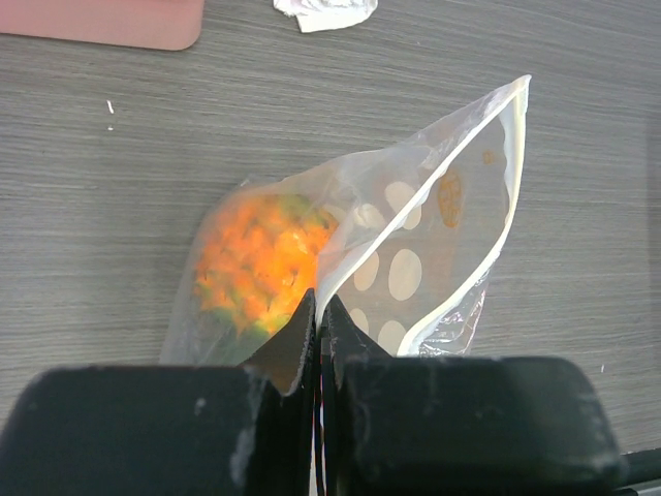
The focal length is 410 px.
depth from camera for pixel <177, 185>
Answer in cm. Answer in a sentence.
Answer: It's 32.7 cm away.
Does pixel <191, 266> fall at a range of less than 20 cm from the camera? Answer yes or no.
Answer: no
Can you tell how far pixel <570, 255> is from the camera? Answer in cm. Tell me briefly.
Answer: Close to 44.6 cm.
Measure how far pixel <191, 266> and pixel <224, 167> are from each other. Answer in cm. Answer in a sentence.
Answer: They're about 8.6 cm apart.
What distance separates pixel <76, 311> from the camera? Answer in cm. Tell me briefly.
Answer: Approximately 29.8 cm.
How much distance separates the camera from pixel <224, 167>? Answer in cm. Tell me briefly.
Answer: 34.0 cm or so.
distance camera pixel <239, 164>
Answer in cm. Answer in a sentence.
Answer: Its depth is about 34.4 cm.
